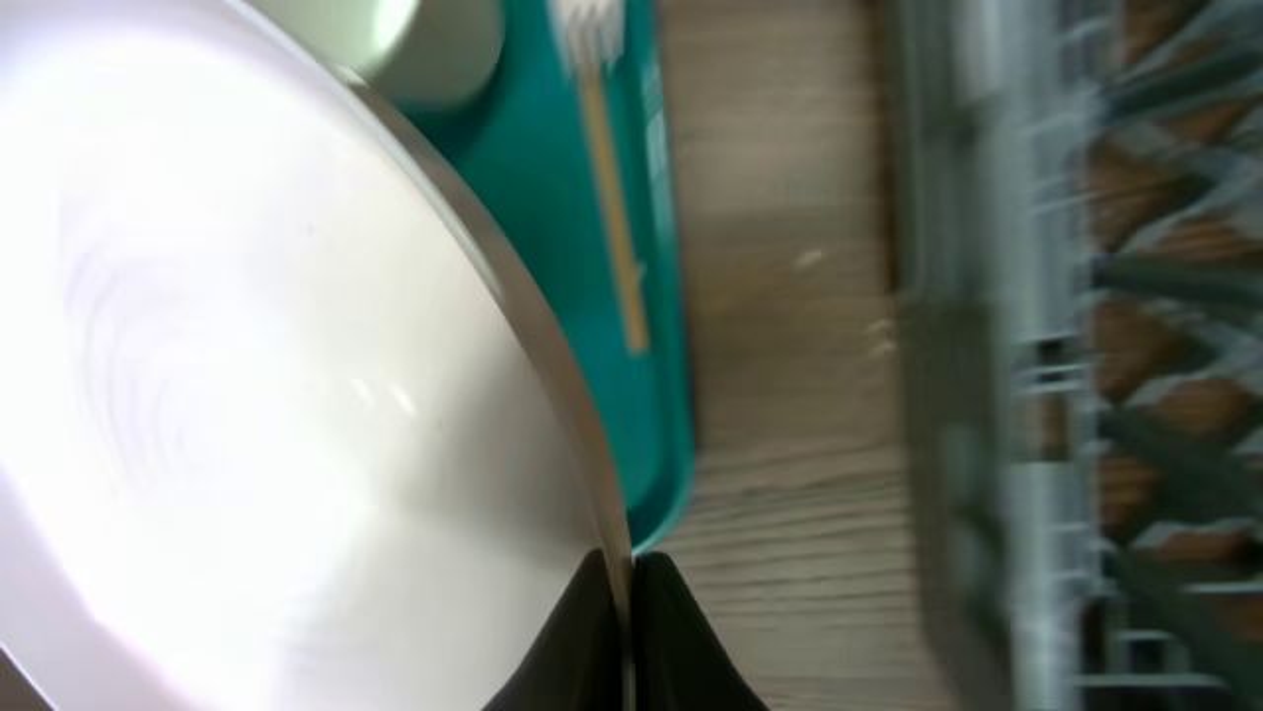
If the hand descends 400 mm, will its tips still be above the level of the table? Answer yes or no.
no

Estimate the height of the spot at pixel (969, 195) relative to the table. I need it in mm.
64 mm

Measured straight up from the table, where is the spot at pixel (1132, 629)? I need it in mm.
15 mm

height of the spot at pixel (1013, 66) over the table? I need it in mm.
102 mm

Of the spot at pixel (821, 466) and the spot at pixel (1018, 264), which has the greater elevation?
the spot at pixel (1018, 264)

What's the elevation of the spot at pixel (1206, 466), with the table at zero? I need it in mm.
25 mm

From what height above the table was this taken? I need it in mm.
259 mm

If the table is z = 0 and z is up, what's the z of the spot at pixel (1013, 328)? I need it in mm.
102 mm

